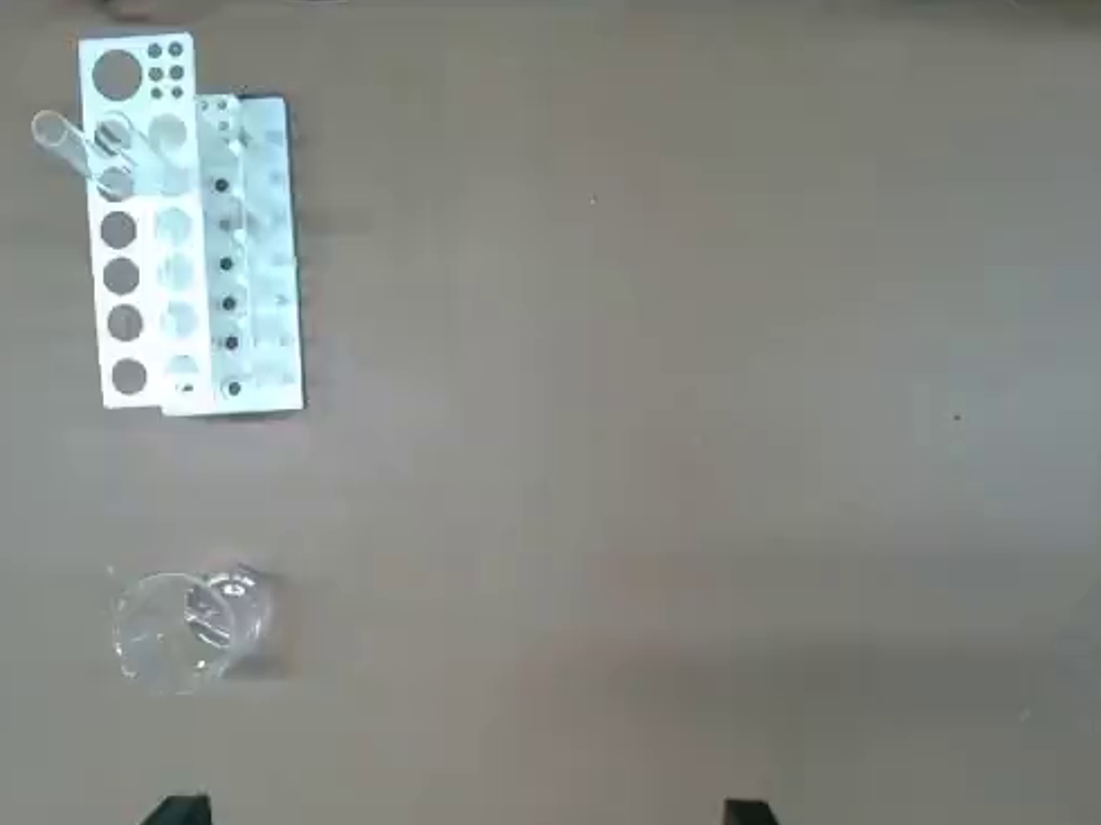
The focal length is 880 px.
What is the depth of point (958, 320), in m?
0.618
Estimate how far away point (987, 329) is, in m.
0.618
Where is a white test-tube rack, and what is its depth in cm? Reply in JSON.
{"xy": [185, 169], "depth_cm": 52.8}
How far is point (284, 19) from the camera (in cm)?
61.5
